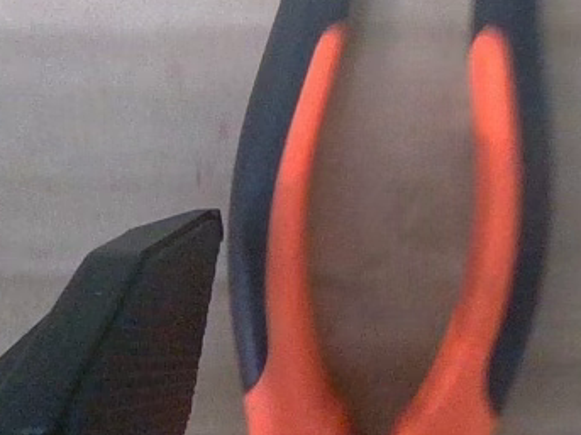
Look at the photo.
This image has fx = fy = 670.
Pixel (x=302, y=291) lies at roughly 11 cm from the camera.
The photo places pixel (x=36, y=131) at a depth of 13 cm.
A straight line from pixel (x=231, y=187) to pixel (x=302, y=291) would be 2 cm long.
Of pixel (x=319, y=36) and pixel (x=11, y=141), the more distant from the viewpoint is pixel (x=11, y=141).
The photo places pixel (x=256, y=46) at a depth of 13 cm.
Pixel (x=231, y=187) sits 12 cm from the camera.
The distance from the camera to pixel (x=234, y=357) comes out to 13 cm.
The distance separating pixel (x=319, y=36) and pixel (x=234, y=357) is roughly 6 cm.
